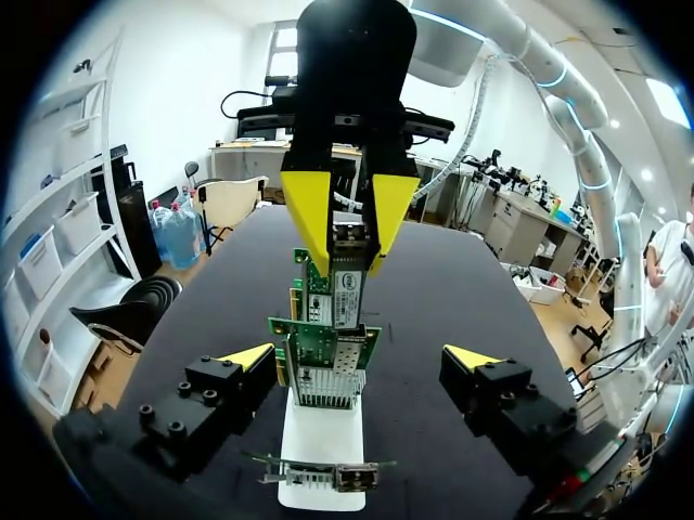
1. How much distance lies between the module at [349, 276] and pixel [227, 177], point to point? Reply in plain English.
Best guess: 125.5 in.
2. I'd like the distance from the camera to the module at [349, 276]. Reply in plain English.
About 4.4 in from the camera.
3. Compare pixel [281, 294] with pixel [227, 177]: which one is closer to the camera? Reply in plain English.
Pixel [281, 294] sits closer.
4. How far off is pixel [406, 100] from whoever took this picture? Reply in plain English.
That's 88.0 in.
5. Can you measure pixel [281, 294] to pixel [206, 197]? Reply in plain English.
That's roughly 45.2 in.
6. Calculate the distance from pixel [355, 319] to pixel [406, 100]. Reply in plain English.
It's about 118.6 in.
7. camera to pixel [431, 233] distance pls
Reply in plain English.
Close to 24.3 in.
